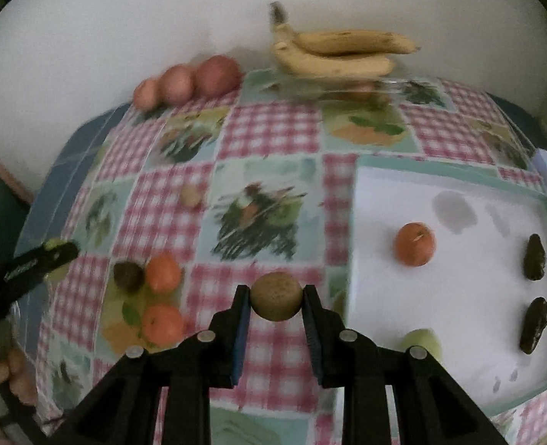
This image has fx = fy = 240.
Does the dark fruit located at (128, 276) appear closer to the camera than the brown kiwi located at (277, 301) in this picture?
No.

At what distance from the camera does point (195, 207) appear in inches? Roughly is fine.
10 inches.

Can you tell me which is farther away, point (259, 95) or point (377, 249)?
Point (259, 95).

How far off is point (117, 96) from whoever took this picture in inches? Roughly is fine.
17 inches.

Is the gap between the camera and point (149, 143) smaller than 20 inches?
Yes.

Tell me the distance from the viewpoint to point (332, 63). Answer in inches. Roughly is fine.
9 inches.

